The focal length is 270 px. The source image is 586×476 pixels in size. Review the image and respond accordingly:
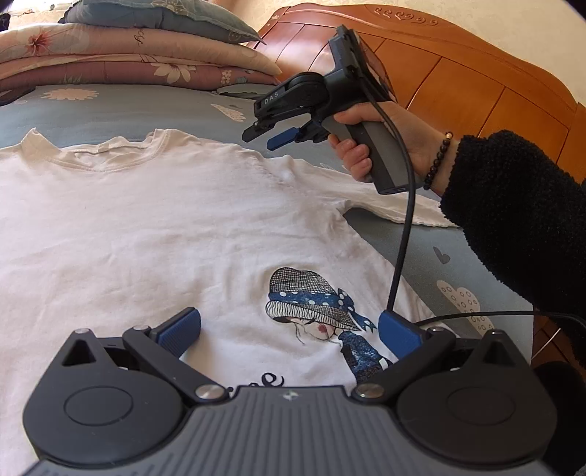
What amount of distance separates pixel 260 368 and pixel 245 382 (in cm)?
1.3

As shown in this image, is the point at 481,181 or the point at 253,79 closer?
the point at 481,181

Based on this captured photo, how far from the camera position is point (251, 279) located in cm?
18.6

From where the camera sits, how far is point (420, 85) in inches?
28.84

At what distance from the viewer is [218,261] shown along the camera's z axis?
7.39 inches

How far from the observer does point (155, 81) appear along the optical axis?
0.65 meters

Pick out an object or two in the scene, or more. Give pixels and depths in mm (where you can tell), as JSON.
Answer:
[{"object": "white T-shirt", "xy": [147, 227], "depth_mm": 187}, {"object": "sleeve", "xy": [396, 205]}]

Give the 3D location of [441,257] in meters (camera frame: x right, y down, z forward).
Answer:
(0.222, 0.017, 0.354)

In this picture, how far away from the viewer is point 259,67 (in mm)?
867

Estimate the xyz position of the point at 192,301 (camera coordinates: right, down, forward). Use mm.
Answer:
(-58, 33, 152)

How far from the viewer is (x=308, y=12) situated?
1075 millimetres

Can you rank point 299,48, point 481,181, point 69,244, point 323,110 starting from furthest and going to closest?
point 299,48
point 323,110
point 481,181
point 69,244

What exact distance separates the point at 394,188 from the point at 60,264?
0.876 ft

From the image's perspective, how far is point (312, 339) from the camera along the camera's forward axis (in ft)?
0.54

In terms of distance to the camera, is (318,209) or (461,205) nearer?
(461,205)

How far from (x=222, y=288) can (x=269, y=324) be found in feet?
0.12

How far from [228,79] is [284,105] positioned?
2.442 ft

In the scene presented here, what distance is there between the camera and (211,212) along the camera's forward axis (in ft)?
0.76
